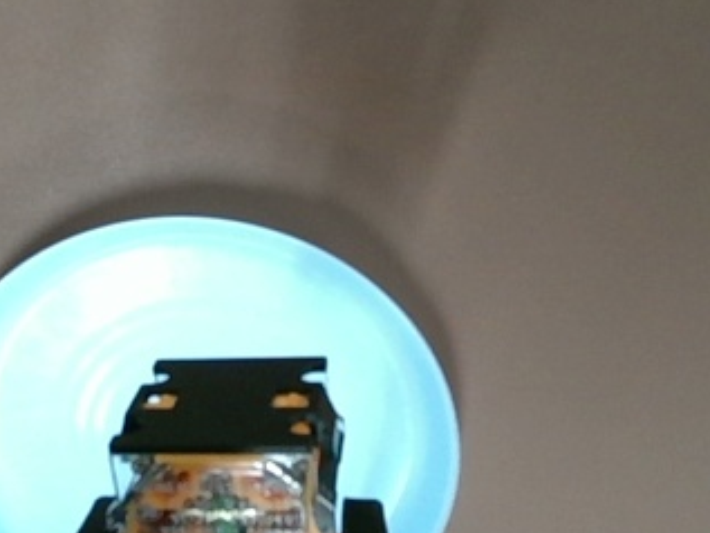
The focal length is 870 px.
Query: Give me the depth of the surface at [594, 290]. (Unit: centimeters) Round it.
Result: 31 centimeters
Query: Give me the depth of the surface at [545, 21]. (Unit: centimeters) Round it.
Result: 27 centimeters
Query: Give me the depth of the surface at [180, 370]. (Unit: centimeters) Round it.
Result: 15 centimeters
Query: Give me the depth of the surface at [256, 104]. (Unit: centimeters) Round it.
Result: 28 centimeters
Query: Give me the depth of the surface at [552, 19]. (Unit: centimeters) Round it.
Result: 27 centimeters
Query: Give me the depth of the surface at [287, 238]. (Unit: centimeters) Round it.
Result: 28 centimeters
